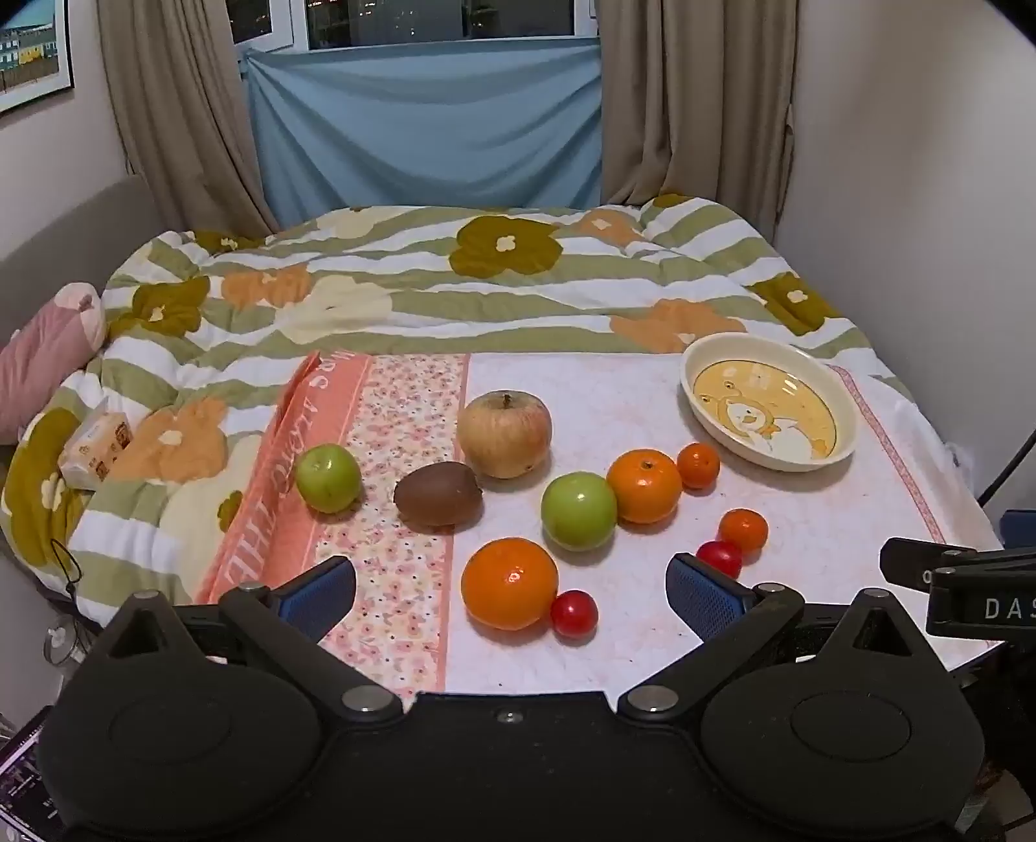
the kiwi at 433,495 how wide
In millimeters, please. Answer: roughly 65 mm
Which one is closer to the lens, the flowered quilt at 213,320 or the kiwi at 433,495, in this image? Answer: the kiwi
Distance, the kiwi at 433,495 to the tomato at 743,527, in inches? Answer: roughly 9.0 in
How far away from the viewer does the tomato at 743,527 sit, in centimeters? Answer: roughly 32.1 cm
